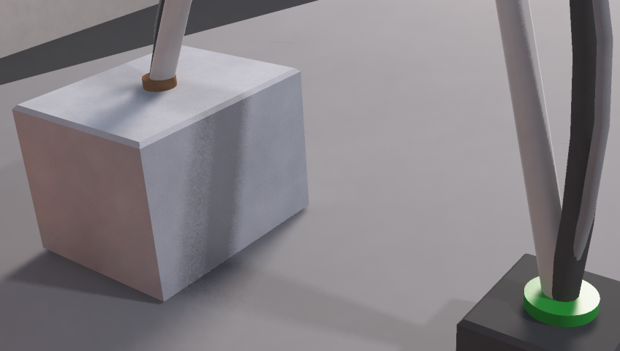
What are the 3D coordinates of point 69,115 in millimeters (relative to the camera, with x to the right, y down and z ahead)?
(-110, -27, 388)

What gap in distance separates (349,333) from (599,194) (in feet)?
0.590

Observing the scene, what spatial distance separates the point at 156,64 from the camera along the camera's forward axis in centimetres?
40.7

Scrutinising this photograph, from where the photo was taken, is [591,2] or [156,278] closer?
[591,2]

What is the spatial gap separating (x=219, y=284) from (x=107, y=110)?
0.097 m

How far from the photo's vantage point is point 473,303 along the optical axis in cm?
37.8

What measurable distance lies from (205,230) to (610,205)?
0.701 ft

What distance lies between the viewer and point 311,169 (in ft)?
1.671

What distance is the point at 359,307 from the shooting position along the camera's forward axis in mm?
380

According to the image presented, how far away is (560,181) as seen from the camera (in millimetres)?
477

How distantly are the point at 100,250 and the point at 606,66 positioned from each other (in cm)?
24.4

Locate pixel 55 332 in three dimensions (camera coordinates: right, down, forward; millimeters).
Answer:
(-112, 69, 376)

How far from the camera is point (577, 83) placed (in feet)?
0.971

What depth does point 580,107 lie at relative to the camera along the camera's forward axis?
0.974ft

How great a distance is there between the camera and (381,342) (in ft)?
1.170

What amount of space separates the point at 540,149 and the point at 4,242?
28.5cm

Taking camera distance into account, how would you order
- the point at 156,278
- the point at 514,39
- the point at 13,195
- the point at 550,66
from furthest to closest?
1. the point at 550,66
2. the point at 13,195
3. the point at 156,278
4. the point at 514,39

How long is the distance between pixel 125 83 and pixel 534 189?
0.693ft

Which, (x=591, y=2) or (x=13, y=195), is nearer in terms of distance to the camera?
(x=591, y=2)

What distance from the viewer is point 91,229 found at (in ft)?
1.324

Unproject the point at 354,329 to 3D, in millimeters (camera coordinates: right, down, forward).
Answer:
(19, 66, 366)

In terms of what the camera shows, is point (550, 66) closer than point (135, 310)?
No

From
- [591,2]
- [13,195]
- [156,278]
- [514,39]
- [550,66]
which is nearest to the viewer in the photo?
[591,2]
